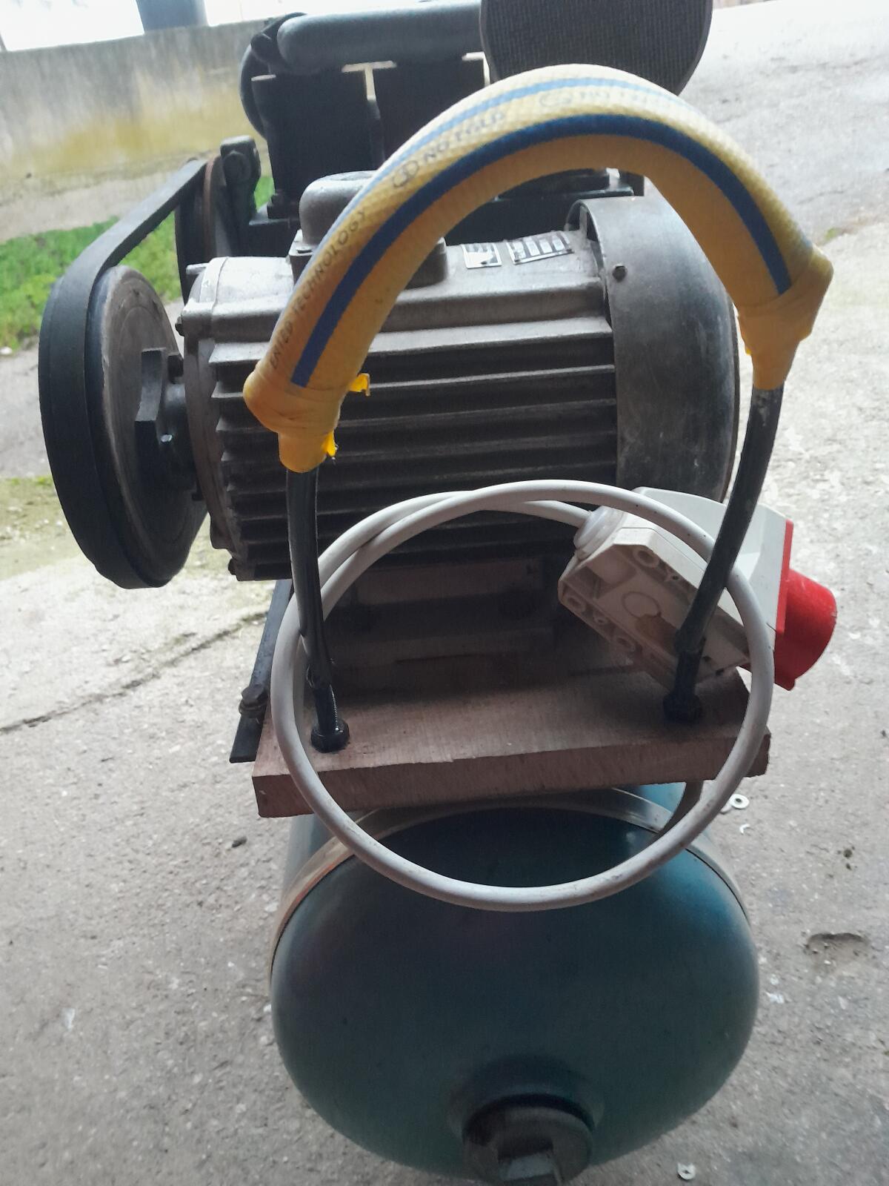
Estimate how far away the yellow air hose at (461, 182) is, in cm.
33.5
